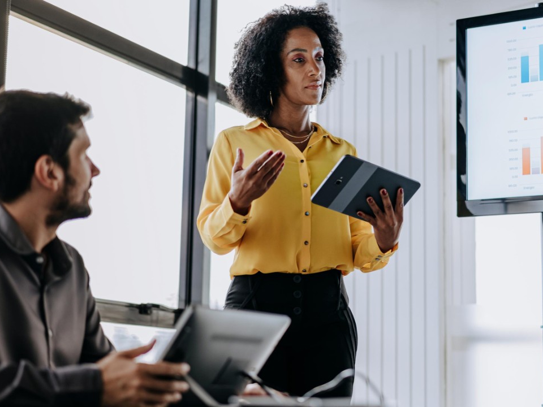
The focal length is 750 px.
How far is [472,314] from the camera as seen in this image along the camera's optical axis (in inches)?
138

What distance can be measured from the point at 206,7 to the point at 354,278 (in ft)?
5.18

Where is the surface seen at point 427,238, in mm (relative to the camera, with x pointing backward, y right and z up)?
(-3606, 756, -171)

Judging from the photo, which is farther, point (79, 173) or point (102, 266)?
point (102, 266)

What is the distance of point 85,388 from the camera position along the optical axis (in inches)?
43.4

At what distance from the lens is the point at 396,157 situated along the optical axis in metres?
3.77

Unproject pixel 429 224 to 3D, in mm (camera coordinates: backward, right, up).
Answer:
(-3613, 763, -103)

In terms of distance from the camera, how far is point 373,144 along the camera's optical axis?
385 cm

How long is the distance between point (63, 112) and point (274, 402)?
675mm

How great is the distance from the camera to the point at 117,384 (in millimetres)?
1105

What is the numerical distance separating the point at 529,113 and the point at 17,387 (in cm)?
223

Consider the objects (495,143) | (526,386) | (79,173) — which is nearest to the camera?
(79,173)

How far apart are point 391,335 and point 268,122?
164 centimetres

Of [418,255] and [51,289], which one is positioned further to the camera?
[418,255]

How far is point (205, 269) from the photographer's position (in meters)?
3.68

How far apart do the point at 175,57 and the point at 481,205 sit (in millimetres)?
1690

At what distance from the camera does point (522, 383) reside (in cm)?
337

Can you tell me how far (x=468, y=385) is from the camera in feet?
11.5

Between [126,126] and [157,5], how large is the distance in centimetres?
66

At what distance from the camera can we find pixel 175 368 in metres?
1.11

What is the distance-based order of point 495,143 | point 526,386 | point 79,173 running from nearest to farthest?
point 79,173 < point 495,143 < point 526,386

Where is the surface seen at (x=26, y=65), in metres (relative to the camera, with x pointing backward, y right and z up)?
(-2.84, -0.92, 0.52)
